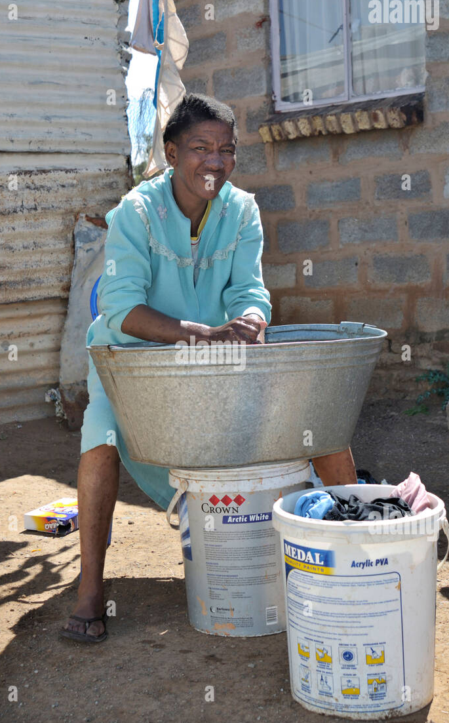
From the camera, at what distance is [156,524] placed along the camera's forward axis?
13.1ft

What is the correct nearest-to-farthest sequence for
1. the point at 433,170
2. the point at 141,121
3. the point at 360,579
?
the point at 360,579, the point at 433,170, the point at 141,121

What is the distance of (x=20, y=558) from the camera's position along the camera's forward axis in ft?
11.6

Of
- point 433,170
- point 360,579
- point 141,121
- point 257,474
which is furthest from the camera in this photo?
point 141,121

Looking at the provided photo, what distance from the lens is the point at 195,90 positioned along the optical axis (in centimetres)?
620

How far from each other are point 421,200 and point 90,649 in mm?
3621

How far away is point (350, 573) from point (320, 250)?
3895mm

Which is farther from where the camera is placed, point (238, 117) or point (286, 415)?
point (238, 117)

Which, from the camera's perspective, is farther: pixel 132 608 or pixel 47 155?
pixel 47 155

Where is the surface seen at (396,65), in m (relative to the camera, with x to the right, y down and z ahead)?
(1.09, -1.88, 5.46)

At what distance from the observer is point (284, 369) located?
2.28 meters

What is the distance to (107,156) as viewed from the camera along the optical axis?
6.07 meters

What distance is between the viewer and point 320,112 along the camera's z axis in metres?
5.67

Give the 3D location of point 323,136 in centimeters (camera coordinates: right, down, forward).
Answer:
(65, -148, 562)

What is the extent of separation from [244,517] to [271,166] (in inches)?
148

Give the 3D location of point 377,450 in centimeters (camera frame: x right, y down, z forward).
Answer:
(88, 51, 490)

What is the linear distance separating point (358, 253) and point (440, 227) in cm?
57

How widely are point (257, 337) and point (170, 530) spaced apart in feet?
5.15

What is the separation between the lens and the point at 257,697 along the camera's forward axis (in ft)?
7.59

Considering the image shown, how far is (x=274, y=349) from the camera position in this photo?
7.36 feet

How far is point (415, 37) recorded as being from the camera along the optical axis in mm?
5349

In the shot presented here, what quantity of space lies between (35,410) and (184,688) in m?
3.81

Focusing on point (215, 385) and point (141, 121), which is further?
point (141, 121)
